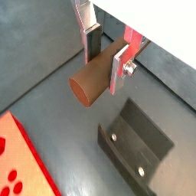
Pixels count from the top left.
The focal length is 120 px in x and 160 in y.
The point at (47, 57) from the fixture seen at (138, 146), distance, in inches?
~11.9 inches

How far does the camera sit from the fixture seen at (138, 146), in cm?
~26.8 centimeters

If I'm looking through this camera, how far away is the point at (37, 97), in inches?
~12.9 inches

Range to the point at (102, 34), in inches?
~17.4 inches

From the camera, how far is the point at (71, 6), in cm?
~36.6 centimeters

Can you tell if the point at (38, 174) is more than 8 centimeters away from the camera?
Yes

